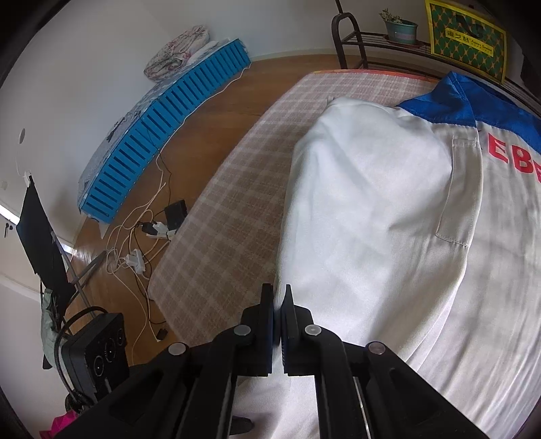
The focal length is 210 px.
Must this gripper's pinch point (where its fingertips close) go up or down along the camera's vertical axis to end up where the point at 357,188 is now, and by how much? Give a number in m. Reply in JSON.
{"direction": "up", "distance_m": 0.081}

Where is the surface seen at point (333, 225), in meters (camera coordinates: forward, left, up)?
(0.171, -0.052, 0.008)

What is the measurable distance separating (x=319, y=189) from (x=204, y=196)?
0.788 ft

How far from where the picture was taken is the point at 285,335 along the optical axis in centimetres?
7.7

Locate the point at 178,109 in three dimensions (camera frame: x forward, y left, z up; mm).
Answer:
(1233, 696, 936)

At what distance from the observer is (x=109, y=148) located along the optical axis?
41.78 inches

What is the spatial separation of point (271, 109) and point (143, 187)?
1.10 m

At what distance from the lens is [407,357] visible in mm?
117

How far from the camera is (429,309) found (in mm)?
125

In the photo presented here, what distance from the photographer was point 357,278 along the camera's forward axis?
0.539ft

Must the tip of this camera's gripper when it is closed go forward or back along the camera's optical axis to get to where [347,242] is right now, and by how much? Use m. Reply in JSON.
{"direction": "forward", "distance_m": 0.043}

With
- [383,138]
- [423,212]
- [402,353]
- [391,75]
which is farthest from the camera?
[391,75]

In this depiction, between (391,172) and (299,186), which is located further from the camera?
(391,172)

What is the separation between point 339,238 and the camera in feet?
0.56

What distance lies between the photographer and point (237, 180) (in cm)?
31.9

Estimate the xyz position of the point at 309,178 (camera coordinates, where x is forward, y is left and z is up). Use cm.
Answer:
(15.7, -3.0, 4.4)

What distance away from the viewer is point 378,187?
187mm

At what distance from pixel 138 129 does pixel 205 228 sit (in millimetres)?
1317

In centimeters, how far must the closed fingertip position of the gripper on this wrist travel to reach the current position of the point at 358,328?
8.7

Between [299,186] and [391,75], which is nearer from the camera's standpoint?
[299,186]

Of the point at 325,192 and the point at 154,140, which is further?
the point at 154,140

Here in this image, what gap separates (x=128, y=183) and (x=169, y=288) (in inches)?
50.84

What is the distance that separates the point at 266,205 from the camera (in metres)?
0.27

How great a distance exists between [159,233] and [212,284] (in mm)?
618

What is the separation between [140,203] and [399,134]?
50.17 inches

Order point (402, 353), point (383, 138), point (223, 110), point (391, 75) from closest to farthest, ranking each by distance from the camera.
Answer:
point (402, 353)
point (383, 138)
point (391, 75)
point (223, 110)

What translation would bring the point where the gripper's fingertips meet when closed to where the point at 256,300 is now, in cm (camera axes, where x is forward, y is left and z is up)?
(9.1, 1.8, -3.6)
